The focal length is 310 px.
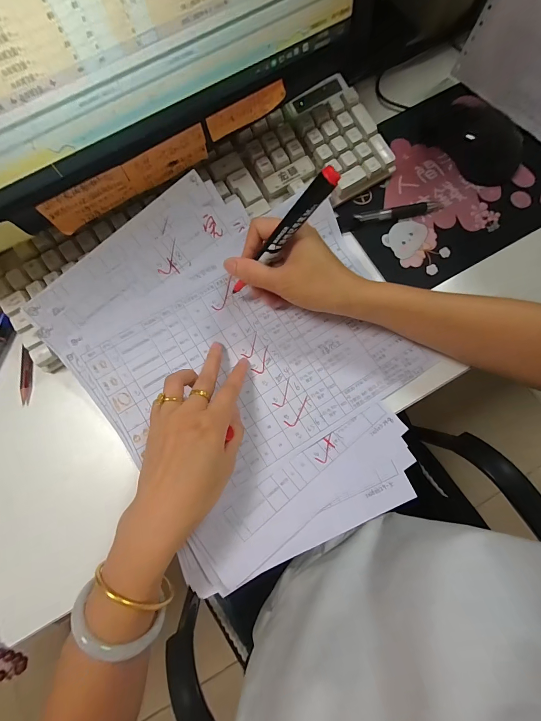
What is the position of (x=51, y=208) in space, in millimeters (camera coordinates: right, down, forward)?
(-183, -127, 257)

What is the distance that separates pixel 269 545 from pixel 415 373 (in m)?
0.21

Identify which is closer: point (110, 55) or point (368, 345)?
point (110, 55)

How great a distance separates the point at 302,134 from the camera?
12.72 inches

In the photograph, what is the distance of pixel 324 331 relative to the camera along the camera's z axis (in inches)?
12.30

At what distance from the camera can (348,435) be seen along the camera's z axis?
286 millimetres

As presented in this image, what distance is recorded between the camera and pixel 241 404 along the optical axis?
0.30 m

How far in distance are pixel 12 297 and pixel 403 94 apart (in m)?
0.50

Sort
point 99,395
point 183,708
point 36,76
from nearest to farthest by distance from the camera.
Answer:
1. point 36,76
2. point 99,395
3. point 183,708

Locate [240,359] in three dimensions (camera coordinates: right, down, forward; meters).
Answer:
(-0.030, -0.001, 0.310)

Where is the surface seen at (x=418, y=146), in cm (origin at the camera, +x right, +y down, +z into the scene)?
(17.2, -24.8, 35.5)

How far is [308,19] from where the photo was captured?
24.6 centimetres

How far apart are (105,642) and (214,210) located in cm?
35.3

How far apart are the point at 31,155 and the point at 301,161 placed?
23.9 cm

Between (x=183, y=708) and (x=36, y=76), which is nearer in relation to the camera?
(x=36, y=76)

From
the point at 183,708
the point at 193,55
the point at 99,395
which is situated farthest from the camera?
the point at 183,708

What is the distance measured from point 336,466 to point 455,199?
31.4 cm

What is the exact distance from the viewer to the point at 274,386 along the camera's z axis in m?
0.30

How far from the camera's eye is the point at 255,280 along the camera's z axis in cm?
26.6

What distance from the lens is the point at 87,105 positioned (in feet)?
0.72

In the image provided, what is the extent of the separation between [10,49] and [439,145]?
1.289ft

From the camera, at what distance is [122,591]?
208mm

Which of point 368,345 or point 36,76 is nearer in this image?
point 36,76
